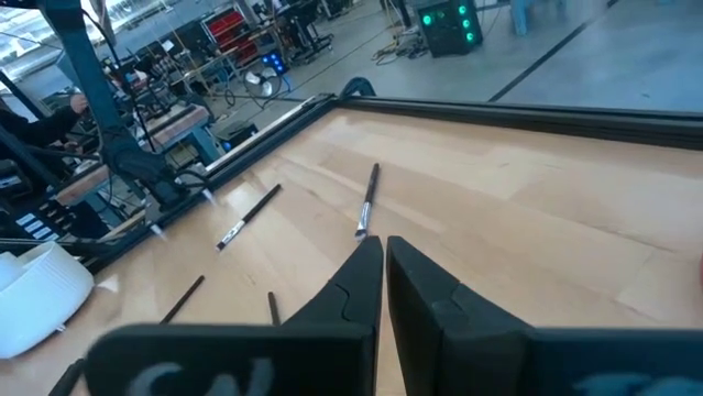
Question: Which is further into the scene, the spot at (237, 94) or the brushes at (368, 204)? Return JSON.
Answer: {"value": "spot at (237, 94)"}

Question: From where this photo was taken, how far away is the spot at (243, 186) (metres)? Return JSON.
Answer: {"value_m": 0.628}

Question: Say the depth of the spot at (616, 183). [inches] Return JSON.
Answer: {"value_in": 10.6}

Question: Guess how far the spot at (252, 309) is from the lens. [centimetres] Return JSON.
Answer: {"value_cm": 34.7}

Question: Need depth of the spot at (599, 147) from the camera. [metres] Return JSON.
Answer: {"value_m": 0.308}

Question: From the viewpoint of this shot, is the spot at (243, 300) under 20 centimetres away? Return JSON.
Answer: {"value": false}

